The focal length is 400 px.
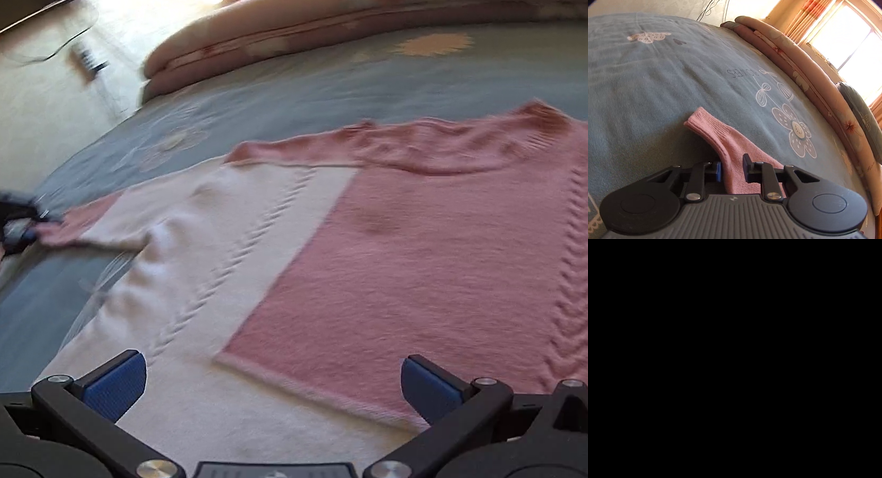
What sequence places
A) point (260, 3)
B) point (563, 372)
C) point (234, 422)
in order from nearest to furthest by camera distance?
point (563, 372)
point (234, 422)
point (260, 3)

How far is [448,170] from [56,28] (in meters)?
1.970

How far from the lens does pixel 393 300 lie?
7.86 inches

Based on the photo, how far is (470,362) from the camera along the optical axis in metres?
0.152

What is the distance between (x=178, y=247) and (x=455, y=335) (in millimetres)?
241

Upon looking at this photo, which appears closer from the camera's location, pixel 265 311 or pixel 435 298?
pixel 435 298

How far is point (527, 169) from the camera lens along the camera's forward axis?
238mm

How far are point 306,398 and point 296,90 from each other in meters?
0.528

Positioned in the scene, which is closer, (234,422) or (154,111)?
(234,422)

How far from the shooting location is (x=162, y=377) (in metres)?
0.216

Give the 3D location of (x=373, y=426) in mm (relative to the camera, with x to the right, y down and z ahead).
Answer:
(33, 76, 148)

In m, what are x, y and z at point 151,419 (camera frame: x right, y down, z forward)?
(-0.079, 0.099, 0.192)

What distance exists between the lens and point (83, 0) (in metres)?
1.526

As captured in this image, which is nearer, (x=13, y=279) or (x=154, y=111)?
(x=13, y=279)

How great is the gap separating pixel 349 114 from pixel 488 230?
0.901 feet

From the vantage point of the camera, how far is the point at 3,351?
33.0 cm

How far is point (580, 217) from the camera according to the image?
0.184 m

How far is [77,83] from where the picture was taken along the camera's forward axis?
160.9 cm

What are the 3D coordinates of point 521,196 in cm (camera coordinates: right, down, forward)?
(14.5, -2.9, 22.1)

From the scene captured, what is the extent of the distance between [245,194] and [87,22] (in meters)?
1.884

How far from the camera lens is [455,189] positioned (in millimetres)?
253

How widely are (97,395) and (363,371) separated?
0.119 metres

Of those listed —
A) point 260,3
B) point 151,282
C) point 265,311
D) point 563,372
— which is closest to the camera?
point 563,372
